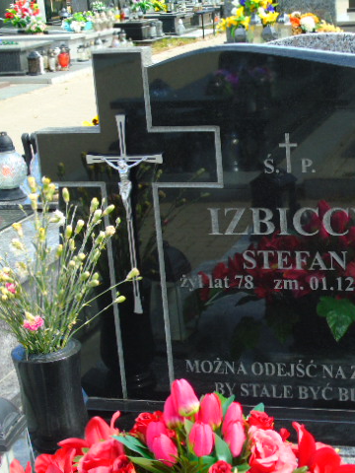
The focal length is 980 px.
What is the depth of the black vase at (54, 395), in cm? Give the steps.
Endpoints: (21, 345), (34, 451)
Real size ≈ 21.5 cm
Apparent size = sqrt((34 - 21)^2 + (451 - 345)^2) = 107 px
Distance = focal length * real size / apparent size = 980 * 21.5 / 107 = 196.9 cm
